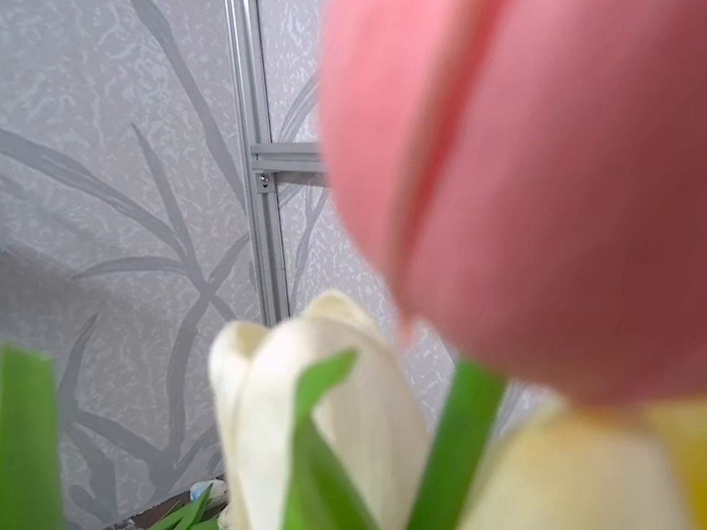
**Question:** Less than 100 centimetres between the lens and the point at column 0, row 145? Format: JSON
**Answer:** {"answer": true}

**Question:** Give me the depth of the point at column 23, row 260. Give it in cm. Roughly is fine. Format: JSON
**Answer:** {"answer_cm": 59}

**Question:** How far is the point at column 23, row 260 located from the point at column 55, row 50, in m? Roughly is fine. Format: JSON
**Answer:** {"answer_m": 0.22}

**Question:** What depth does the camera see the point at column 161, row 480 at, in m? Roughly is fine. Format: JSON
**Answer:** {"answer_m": 0.71}

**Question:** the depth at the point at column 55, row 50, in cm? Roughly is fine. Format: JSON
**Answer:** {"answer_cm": 59}

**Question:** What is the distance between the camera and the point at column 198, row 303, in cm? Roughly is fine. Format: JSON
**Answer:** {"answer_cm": 72}

